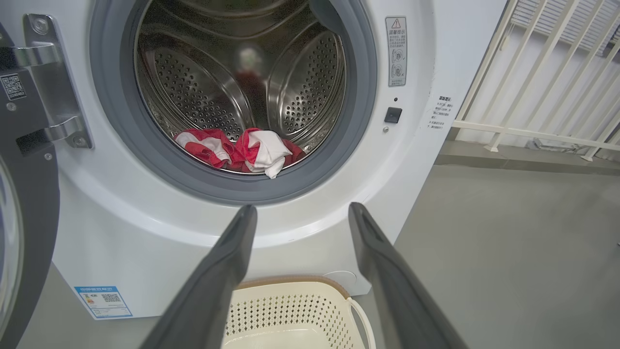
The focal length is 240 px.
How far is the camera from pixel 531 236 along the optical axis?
0.961m

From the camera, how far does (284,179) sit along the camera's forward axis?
395 mm

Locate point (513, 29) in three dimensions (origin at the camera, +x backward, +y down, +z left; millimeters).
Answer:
(-1197, -848, -1100)

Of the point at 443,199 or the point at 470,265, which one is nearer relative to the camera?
the point at 470,265

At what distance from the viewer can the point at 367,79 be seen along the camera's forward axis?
30.7 centimetres

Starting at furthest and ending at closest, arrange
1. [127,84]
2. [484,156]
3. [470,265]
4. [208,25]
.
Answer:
[484,156]
[470,265]
[208,25]
[127,84]

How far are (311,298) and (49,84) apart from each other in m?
0.514

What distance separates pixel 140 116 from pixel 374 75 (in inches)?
12.23

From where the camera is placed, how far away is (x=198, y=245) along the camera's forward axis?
0.385 meters

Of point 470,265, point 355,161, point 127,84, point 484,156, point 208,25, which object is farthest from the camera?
point 484,156

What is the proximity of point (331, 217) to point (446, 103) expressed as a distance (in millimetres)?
251

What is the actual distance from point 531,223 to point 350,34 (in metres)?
1.285

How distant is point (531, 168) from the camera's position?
1.591 meters

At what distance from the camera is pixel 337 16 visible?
0.266m

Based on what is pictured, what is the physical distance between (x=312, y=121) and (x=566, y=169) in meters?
2.137

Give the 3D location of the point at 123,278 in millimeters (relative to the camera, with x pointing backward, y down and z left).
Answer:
(-395, 158, 320)

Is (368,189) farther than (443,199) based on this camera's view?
No

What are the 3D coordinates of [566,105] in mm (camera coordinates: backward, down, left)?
(-1524, -561, -1778)

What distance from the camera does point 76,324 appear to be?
461mm

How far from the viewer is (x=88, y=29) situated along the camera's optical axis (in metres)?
0.224

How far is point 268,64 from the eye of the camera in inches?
22.95

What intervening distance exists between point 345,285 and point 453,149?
4.540 ft

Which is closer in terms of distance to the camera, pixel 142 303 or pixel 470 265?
pixel 142 303
